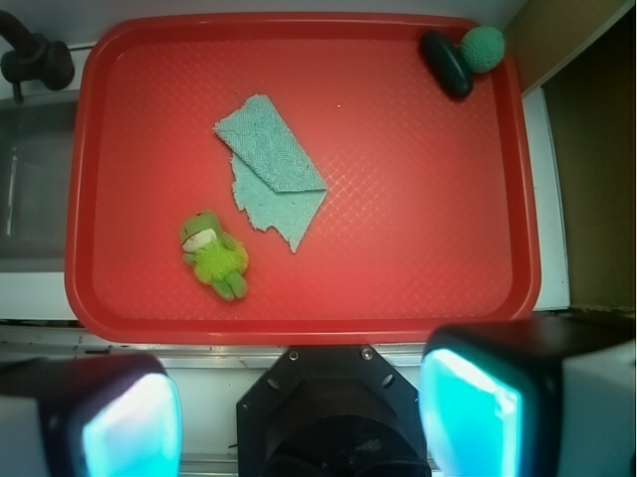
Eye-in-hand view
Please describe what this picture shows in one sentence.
The picture shows a red tray, viewed from above, holding a folded teal cloth, a small green plush toy, a dark elongated object and a textured green ball, with parts of a gripper visible at the bottom.
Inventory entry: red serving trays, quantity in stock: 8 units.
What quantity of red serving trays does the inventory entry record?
The inventory entry records 8 units.
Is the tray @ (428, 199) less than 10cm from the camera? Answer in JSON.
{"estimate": false}
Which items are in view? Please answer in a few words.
Tray, cloth, plush toy, ball, dark elongated object, gripper
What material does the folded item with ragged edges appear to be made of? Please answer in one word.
Fabric
